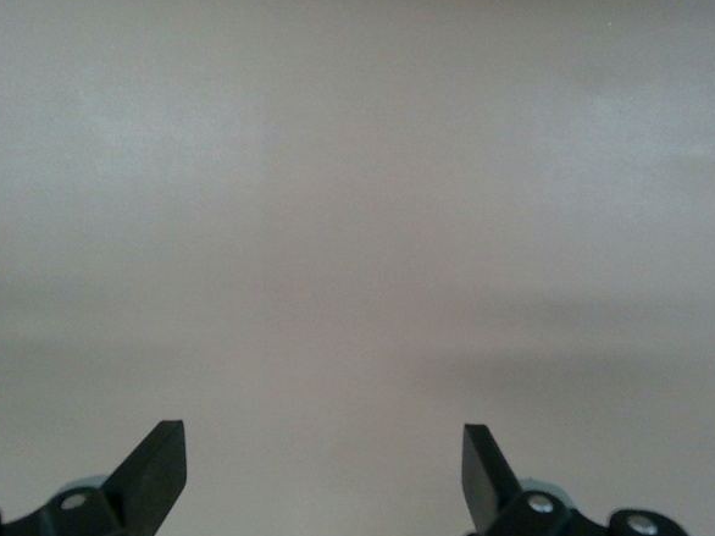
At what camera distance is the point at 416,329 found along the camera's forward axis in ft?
1.742

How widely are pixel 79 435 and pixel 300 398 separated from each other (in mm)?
264

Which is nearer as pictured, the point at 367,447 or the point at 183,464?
the point at 183,464

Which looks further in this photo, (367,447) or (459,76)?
(367,447)

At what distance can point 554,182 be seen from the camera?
0.510 meters

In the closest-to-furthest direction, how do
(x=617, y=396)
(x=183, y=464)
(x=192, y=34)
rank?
(x=183, y=464) → (x=192, y=34) → (x=617, y=396)

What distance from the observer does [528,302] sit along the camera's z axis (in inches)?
20.69

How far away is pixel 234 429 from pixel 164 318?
0.497 ft

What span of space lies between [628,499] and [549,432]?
128 mm

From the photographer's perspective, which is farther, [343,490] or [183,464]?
[343,490]

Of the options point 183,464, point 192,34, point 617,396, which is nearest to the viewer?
point 183,464

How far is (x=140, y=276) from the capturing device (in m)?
0.529

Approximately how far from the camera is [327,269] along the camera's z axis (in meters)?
0.525

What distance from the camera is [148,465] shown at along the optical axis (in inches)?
4.87

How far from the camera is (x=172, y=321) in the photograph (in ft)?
1.753

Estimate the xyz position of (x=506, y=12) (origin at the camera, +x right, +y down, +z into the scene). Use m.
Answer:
(0.157, -0.269, 0.489)

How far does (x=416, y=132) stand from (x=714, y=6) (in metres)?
0.336

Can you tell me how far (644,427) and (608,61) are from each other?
1.351 ft

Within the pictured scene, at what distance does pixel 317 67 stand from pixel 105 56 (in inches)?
8.96

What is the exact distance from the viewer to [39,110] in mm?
508

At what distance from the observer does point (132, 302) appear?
53.2 centimetres

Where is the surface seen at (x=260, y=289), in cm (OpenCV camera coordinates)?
(-10.8, 2.4, 52.8)

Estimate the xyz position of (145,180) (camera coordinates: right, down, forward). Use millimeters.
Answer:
(-232, -96, 516)
